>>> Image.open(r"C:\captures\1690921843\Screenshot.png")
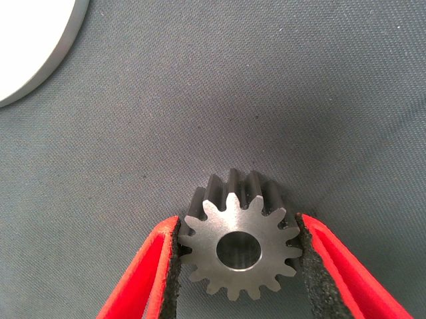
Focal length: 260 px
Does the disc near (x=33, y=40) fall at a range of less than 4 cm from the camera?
No
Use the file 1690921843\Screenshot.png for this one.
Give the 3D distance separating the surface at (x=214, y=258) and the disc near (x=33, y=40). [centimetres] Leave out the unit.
9.7
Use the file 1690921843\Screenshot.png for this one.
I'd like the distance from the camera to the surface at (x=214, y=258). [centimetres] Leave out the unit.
8.4
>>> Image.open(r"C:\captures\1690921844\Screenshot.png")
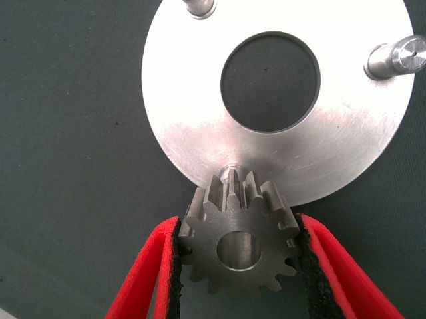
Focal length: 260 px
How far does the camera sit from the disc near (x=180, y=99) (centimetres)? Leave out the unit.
13.8
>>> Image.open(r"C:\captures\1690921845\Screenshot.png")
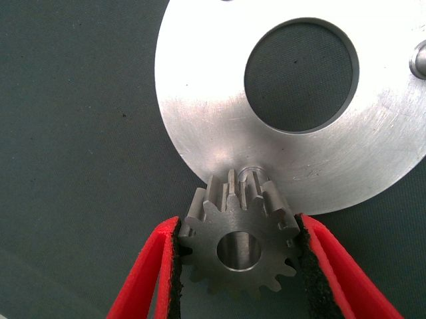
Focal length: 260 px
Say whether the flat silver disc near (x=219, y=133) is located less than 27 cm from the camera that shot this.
Yes
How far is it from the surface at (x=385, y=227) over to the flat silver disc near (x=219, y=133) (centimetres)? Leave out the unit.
10.3
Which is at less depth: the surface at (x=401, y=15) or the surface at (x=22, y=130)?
surface at (x=401, y=15)
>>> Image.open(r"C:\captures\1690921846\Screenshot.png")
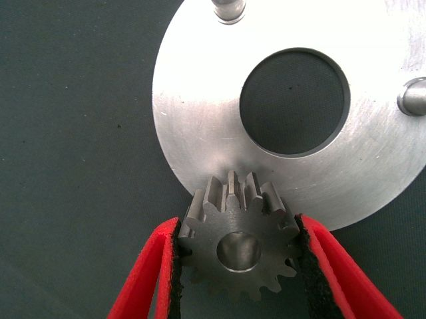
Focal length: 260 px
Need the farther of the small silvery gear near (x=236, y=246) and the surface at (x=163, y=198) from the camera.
surface at (x=163, y=198)
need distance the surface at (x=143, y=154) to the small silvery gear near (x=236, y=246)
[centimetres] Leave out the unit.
7.8
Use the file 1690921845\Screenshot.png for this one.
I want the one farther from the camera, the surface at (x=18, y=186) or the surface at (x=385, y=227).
surface at (x=18, y=186)
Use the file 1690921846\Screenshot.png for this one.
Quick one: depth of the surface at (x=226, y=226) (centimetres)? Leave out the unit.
8.4
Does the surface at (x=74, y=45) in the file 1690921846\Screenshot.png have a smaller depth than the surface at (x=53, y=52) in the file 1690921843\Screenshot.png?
No
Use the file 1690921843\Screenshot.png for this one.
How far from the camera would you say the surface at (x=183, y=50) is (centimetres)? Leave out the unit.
9.2
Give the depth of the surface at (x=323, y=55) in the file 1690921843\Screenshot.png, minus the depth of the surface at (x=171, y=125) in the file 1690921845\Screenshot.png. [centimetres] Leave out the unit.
-3.9
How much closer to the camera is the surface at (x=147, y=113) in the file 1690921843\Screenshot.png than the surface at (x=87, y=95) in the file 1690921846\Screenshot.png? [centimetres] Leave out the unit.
3.6
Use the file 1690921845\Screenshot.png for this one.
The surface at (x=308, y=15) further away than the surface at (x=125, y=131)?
No
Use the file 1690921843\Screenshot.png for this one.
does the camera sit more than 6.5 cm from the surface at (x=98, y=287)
Yes
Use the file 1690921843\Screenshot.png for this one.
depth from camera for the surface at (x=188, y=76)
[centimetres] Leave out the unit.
9.4
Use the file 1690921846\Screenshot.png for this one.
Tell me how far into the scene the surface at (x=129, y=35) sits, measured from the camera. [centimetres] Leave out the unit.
12.6
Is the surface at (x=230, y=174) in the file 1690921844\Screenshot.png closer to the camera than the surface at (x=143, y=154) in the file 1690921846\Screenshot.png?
Yes
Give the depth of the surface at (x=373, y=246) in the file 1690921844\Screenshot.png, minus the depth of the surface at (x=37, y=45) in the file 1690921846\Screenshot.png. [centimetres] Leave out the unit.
2.2
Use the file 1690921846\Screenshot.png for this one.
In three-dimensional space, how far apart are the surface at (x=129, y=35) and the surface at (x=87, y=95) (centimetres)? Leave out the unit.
3.9
